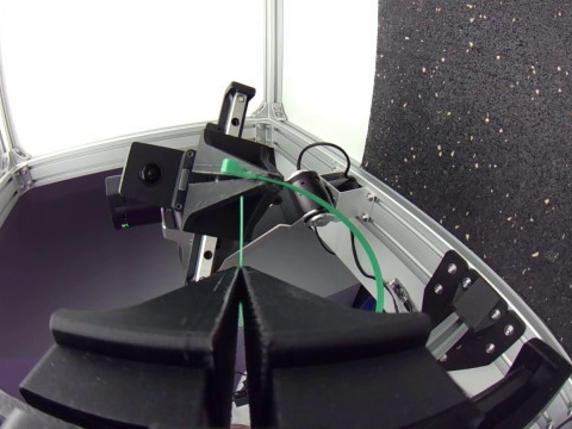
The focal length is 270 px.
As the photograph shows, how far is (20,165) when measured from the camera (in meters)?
0.422

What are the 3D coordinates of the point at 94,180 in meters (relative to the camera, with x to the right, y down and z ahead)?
(-1.532, -0.264, 1.779)

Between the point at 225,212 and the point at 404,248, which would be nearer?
the point at 225,212

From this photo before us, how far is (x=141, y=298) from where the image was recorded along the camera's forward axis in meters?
1.263

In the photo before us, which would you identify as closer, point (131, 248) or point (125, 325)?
point (125, 325)

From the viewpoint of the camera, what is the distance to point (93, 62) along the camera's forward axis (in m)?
0.447

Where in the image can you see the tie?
(242, 232)

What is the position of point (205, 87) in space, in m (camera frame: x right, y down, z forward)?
(-0.202, -0.332, 0.628)

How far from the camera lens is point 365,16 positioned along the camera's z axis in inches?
13.94

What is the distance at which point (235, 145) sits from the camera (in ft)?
0.580

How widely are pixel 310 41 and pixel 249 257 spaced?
1363mm

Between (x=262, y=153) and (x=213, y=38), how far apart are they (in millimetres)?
571

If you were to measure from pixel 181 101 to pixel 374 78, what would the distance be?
0.483 meters

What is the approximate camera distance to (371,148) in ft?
1.433

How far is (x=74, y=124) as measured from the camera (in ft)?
1.636

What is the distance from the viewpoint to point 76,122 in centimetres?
50.0

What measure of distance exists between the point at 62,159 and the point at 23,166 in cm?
11.8

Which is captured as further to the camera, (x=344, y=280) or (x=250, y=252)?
(x=250, y=252)
